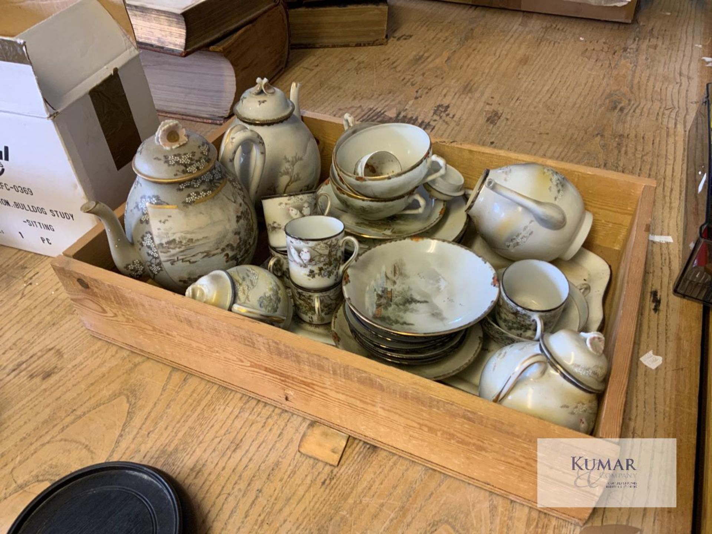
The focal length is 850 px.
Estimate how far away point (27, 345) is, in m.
0.831
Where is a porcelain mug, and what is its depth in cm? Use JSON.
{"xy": [531, 298], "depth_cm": 80.8}
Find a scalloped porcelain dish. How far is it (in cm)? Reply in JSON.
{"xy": [421, 287], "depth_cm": 80.3}
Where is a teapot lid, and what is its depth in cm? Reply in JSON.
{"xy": [174, 154], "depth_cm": 74.6}
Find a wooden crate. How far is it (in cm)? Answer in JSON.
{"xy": [372, 382], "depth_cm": 67.2}
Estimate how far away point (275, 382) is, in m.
0.739
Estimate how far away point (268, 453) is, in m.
0.730
